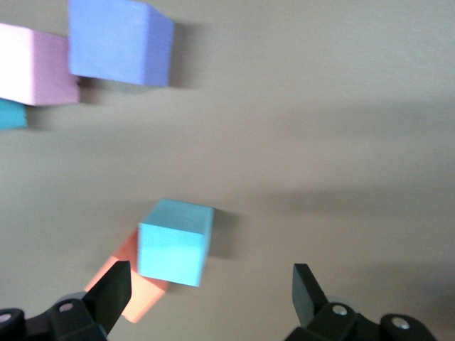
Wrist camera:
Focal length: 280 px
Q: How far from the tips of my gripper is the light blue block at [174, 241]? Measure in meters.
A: 0.100
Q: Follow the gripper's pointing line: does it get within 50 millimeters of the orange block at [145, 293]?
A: no
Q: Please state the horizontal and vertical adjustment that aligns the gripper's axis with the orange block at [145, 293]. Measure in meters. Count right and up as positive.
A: (-0.076, -0.070)
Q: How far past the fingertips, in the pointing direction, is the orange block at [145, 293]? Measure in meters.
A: 0.109
